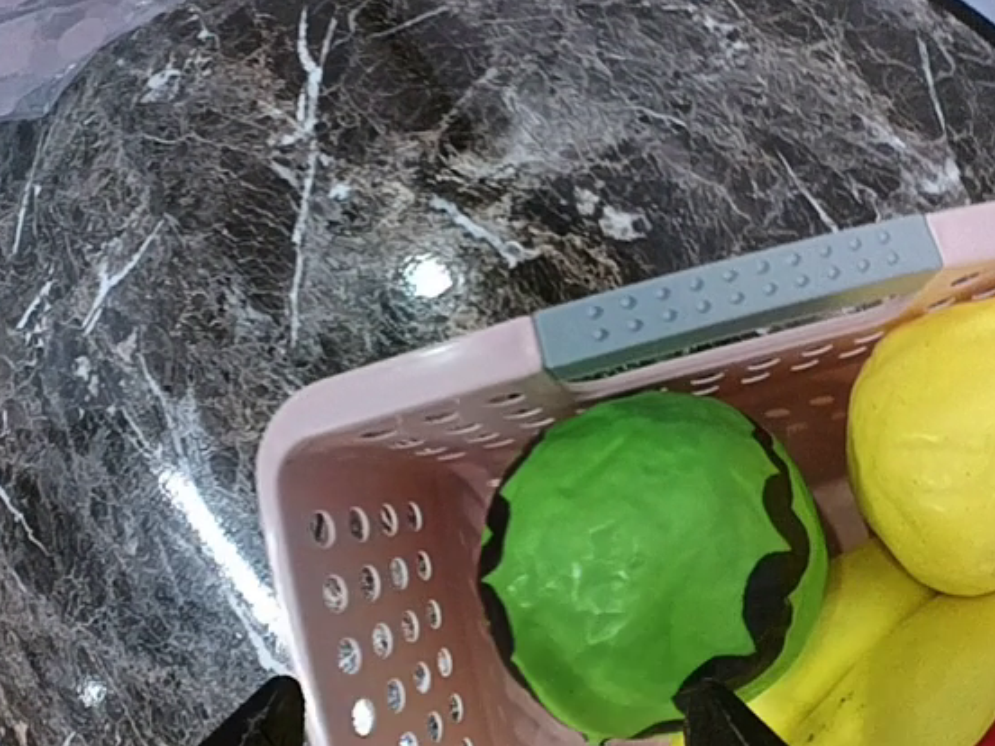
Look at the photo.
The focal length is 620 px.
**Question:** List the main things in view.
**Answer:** basket, green round object, yellow objects, marbled surface

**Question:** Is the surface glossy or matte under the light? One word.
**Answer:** Glossy

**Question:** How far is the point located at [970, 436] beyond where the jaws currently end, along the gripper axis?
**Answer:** 2.3 centimeters

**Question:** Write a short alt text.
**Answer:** A pink basket with a grey handle holds green and yellow fruit-like objects on a dark marbled surface.

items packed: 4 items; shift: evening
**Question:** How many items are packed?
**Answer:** 4 items

